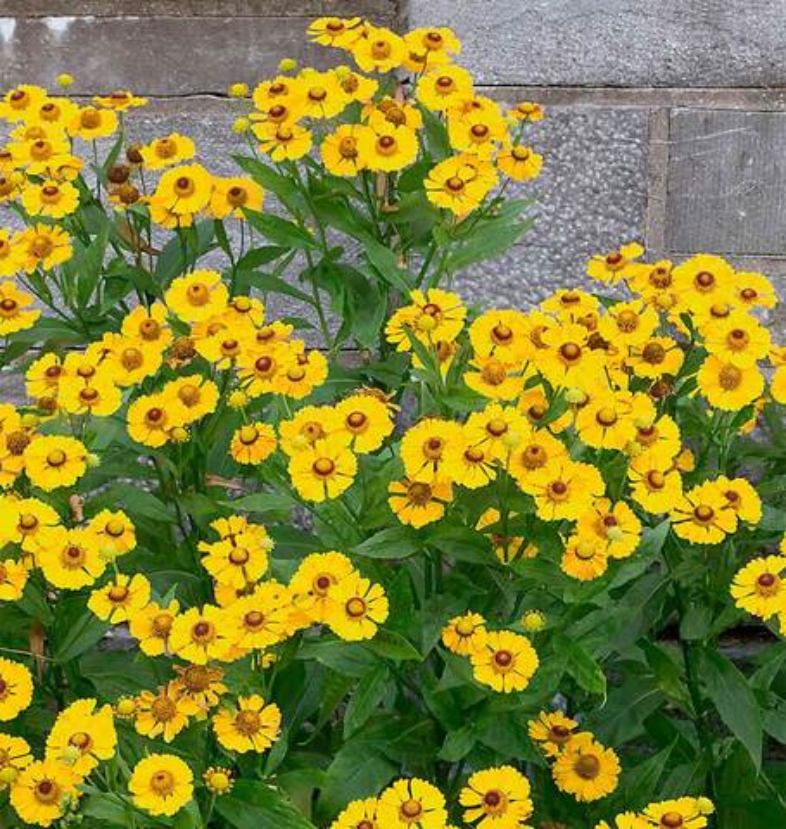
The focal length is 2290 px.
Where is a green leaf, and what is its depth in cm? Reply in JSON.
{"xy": [733, 702], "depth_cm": 187.1}
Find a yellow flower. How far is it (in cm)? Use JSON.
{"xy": [82, 736], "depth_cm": 164.4}
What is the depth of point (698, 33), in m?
2.51
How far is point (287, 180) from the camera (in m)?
2.10
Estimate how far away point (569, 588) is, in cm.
176.0
